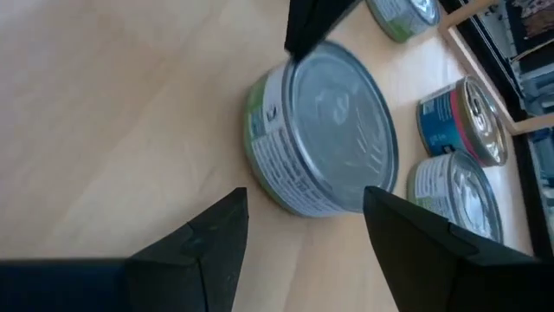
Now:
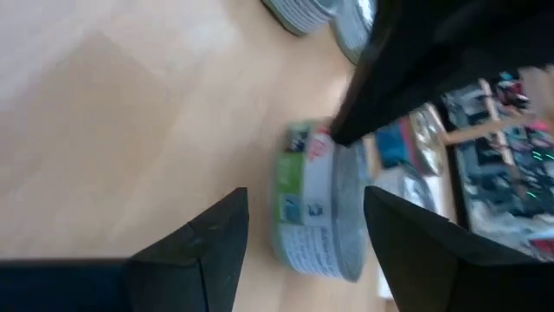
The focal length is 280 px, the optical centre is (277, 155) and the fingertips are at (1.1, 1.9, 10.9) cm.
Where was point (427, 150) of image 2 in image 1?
[485, 135]
